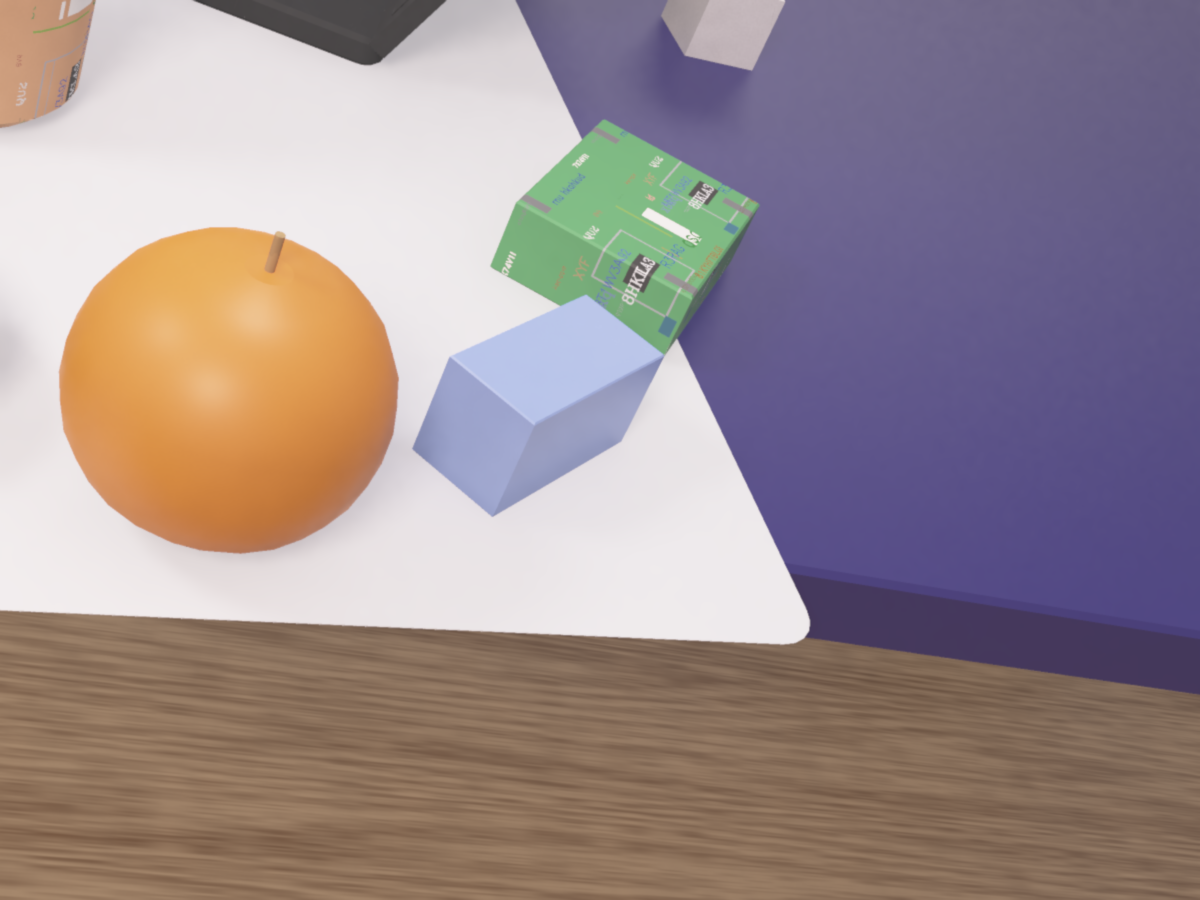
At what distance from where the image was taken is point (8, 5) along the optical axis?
1.563ft

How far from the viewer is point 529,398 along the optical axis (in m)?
0.447

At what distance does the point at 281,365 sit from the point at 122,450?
0.133 ft

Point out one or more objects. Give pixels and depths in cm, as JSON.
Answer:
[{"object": "block", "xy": [535, 403], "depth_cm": 44.6}]

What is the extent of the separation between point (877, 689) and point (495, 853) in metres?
0.477

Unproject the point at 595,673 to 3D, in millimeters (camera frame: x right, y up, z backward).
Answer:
(-4, -198, -1455)

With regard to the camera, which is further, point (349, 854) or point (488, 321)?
point (349, 854)

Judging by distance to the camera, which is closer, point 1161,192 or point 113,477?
point 113,477

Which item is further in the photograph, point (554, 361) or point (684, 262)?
point (684, 262)

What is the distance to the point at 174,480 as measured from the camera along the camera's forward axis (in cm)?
36.8

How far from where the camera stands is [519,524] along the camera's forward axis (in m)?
0.462

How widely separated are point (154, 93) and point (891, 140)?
356 millimetres

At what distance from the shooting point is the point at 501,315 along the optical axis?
1.764 feet

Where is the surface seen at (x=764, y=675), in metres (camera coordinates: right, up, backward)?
(0.154, -0.211, -1.537)

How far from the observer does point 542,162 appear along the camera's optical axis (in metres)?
0.626

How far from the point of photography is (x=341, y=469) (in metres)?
0.382

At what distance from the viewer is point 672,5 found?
0.768 metres

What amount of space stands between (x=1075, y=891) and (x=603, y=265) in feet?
3.686
